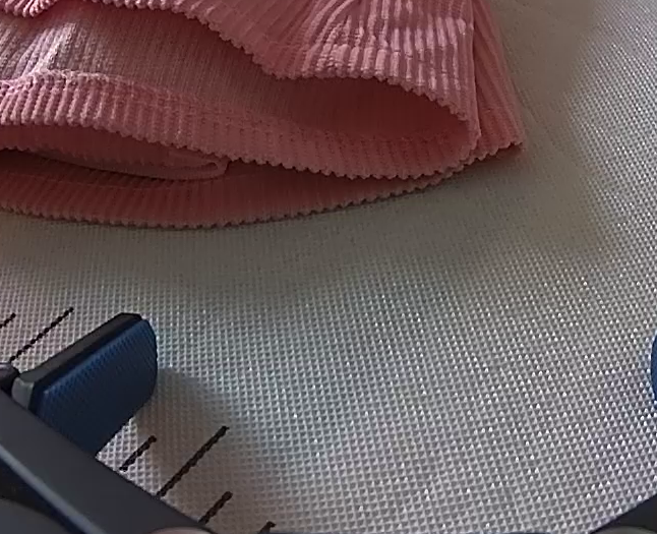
### What distance is the spot at (122, 398) from the camera at? Answer in cm.
Approximately 12.5 cm

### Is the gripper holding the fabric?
No, the gripper isn't touching the fabric.

### i need the depth for the pink ribbed garment at (211, 26)
Answer in cm.
Approximately 17.1 cm

### What depth does the camera see the spot at (164, 149) at? Answer in cm.
Approximately 18.2 cm

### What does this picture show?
A folded pink ribbed cloth item lies on a pale textured surface, with parts of a gripper in view at the edges.

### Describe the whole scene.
A pink ribbed piece of fabric, folded in layers, rests at the top left on a light, woven-looking surface. A dark gripper arm with a blue pad reaches in at the lower left, near some short black lines marked on the surface. Another bit of blue shows at the right edge, and much of the surface between is bare.

